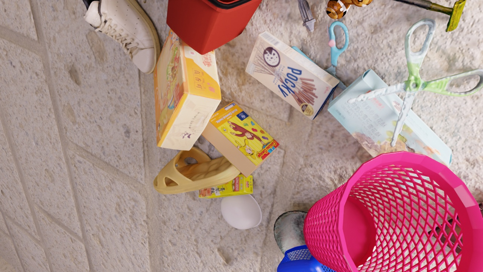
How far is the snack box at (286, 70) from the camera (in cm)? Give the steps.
Edges: (252, 50), (327, 101)
Real span across the line of sight ~ 15.0 cm
Span in pixels = sqrt((327 - 252)**2 + (101 - 50)**2) = 91 px
Focal length ~ 350 px
Distance from the camera = focal length * real span / span in pixels = 350 * 15.0 / 91 = 57.7 cm
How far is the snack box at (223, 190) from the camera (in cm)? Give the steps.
Edges: (199, 190), (253, 184)
Real span across the line of sight ~ 12.2 cm
Span in pixels = sqrt((253 - 199)**2 + (190 - 184)**2) = 54 px
Distance from the camera = focal length * real span / span in pixels = 350 * 12.2 / 54 = 79.1 cm
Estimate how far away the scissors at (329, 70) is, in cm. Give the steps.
Edges: (292, 46), (331, 101)
Real span across the line of sight ~ 10.8 cm
Span in pixels = sqrt((331 - 292)**2 + (101 - 46)**2) = 67 px
Distance from the camera = focal length * real span / span in pixels = 350 * 10.8 / 67 = 56.4 cm
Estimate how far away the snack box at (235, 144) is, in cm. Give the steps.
Edges: (212, 114), (263, 161)
Real span across the line of sight ~ 13.2 cm
Span in pixels = sqrt((263 - 212)**2 + (161 - 114)**2) = 69 px
Distance from the camera = focal length * real span / span in pixels = 350 * 13.2 / 69 = 67.0 cm
